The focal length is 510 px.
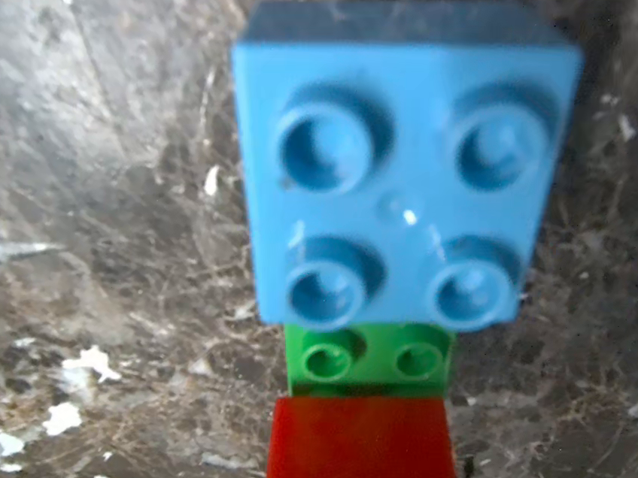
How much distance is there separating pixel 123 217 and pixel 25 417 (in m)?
0.07

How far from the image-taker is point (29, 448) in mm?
148

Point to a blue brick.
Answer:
[404, 161]

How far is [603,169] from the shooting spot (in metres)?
0.09

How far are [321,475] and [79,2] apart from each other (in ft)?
0.26

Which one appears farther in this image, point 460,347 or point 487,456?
point 487,456

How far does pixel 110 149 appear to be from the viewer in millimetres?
94

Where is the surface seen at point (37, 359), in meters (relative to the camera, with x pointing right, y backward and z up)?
(-0.067, -0.127, -0.027)

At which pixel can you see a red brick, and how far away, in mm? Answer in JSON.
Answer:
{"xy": [363, 464], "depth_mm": 85}

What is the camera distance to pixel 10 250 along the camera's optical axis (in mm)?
108

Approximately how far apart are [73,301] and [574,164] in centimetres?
10.8

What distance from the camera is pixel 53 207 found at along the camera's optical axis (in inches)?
4.00

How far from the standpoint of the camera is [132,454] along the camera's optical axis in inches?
5.87

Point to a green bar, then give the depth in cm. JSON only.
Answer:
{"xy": [369, 358], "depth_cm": 9.1}

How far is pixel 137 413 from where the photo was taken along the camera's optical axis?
0.14 metres

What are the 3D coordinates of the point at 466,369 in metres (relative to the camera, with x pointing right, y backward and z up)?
(0.037, -0.126, -0.031)

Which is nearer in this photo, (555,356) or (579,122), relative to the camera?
(579,122)

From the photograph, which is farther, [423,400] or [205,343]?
[205,343]

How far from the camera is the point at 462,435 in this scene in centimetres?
14.2

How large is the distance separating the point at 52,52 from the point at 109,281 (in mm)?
46
